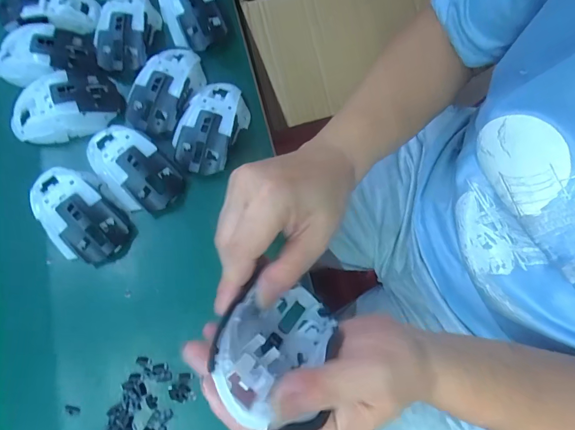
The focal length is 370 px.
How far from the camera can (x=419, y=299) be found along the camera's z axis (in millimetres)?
463

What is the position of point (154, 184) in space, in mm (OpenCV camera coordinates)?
(-137, -31, 369)

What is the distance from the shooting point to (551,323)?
33.3 centimetres

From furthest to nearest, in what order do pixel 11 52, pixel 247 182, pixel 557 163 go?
pixel 11 52
pixel 557 163
pixel 247 182

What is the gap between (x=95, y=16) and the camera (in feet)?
1.47

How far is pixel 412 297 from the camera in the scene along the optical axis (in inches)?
18.47

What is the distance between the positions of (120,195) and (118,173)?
0.082 feet

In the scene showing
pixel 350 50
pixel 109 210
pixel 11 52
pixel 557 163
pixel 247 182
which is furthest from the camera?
pixel 350 50

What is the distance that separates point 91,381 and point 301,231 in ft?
0.81

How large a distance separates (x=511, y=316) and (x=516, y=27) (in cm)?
24.8

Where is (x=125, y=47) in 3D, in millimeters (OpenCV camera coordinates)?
(-190, -198, 416)

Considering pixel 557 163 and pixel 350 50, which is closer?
pixel 557 163

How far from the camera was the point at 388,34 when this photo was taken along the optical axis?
0.61 metres

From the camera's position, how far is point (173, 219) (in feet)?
1.28

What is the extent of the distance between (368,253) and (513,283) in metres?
0.18

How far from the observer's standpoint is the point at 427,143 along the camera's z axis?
0.46 m

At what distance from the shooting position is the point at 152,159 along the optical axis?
1.211 ft

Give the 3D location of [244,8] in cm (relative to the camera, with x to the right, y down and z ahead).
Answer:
(-6.1, -28.9, 50.2)

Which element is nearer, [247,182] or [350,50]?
[247,182]

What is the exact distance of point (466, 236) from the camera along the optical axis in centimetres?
36.6

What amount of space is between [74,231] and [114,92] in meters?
0.18

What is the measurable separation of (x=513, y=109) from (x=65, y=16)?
483 millimetres

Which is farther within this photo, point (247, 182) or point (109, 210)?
point (109, 210)
